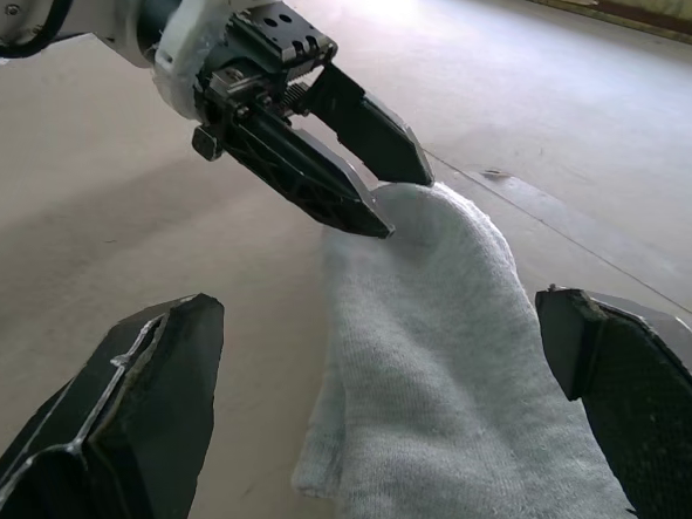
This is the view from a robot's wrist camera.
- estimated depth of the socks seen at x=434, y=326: 16.5 cm
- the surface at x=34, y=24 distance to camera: 16.4 cm
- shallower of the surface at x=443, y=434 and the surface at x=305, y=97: The surface at x=443, y=434
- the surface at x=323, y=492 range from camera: 14.4 cm
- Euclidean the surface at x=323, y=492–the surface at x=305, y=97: 16.3 cm
